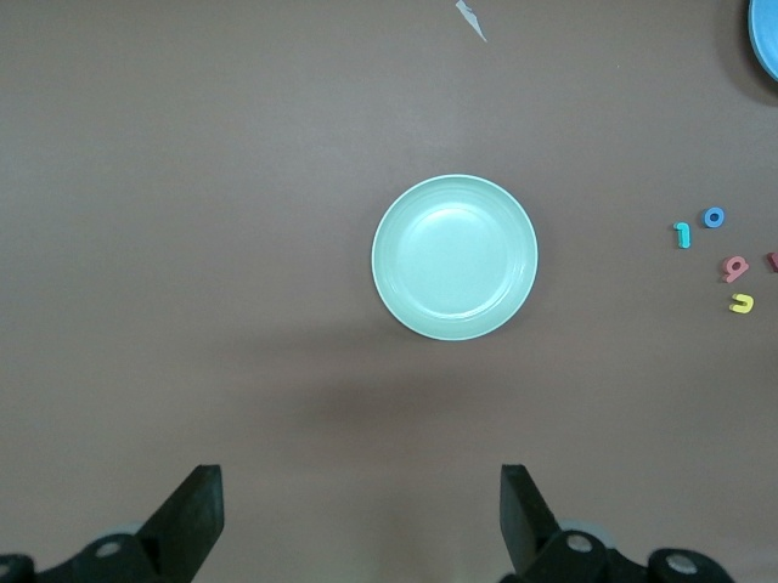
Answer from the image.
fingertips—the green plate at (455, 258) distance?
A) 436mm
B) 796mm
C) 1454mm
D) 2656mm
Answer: A)
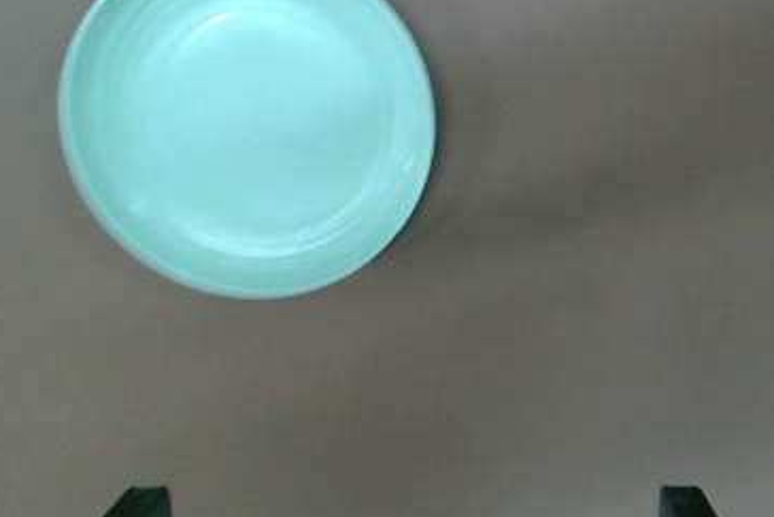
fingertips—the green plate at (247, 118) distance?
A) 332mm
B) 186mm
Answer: A)
